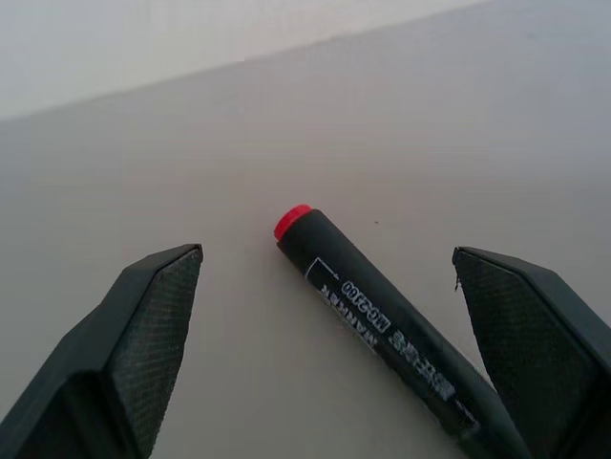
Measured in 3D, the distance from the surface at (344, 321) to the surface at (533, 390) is 6.2 cm.
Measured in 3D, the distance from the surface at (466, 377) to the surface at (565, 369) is 4.2 cm.
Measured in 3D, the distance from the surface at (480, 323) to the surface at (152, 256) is 7.7 cm.
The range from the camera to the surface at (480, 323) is 8.6 cm.
